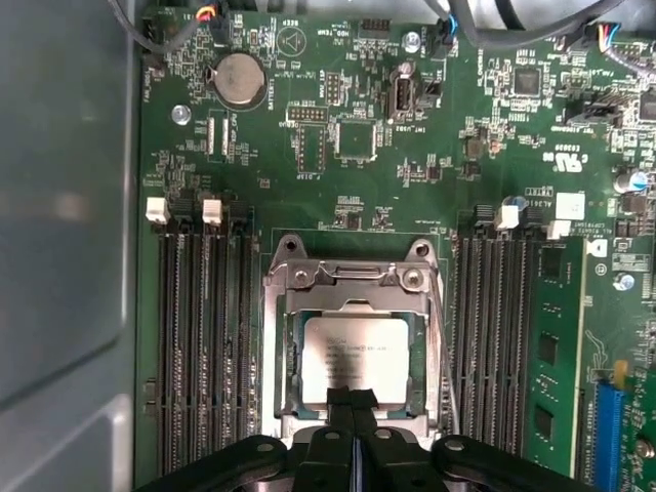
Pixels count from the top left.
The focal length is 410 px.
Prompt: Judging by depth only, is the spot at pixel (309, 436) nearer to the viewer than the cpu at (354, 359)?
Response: Yes.

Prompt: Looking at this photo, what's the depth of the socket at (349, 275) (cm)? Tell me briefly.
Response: The socket at (349, 275) sits 16.9 centimeters from the camera.

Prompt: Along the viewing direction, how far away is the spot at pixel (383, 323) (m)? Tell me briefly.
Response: The spot at pixel (383, 323) appears at a camera distance of 0.168 meters.

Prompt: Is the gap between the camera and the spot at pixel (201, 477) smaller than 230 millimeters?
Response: Yes.

